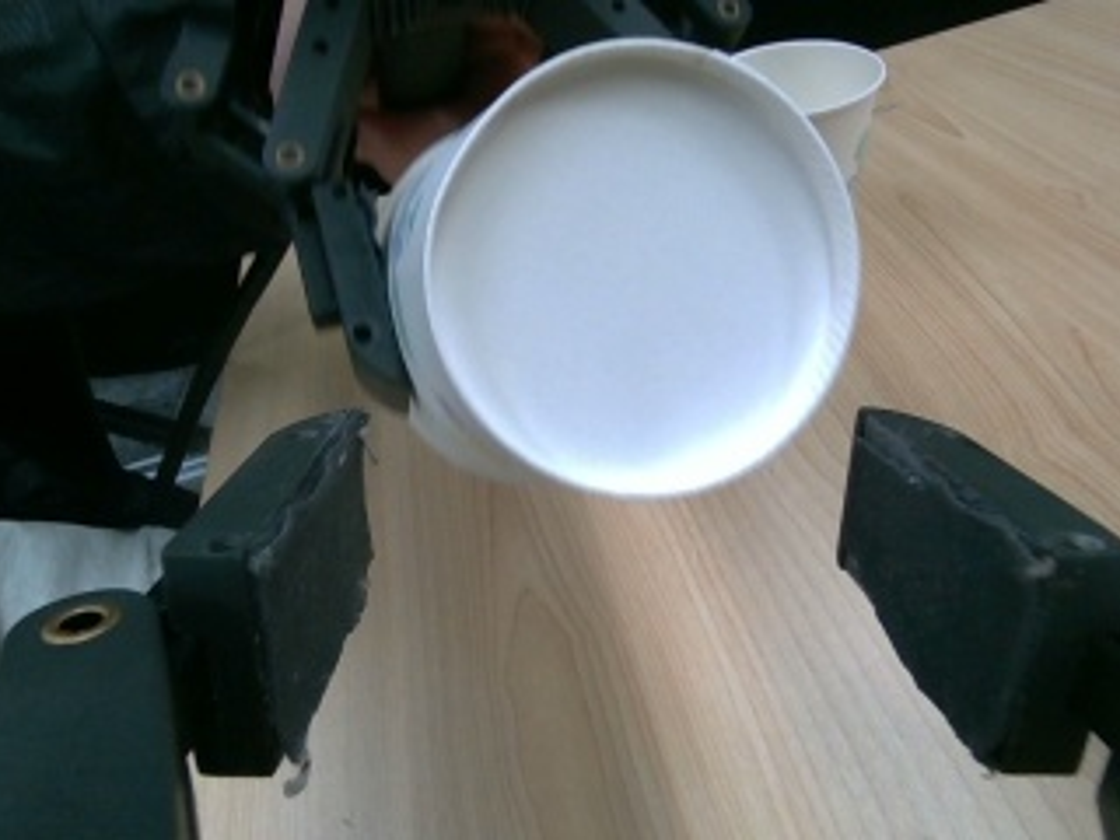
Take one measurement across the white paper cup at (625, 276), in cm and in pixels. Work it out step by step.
Real size ≈ 5.8 cm
Edge pixels: (589, 47), (660, 493)
Size in pixels = √((660 - 589)² + (493 - 47)²) = 452 px
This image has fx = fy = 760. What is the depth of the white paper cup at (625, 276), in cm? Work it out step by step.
Distance = focal length × real size / size in pixels = 760 × 5.8 / 452 = 9.8 cm
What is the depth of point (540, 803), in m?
0.205
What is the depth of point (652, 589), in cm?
24.4
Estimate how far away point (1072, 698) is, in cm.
6.6
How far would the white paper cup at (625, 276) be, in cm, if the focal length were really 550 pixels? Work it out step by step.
Distance = focal length × real size / size in pixels = 550 × 5.8 / 452 = 7.1 cm
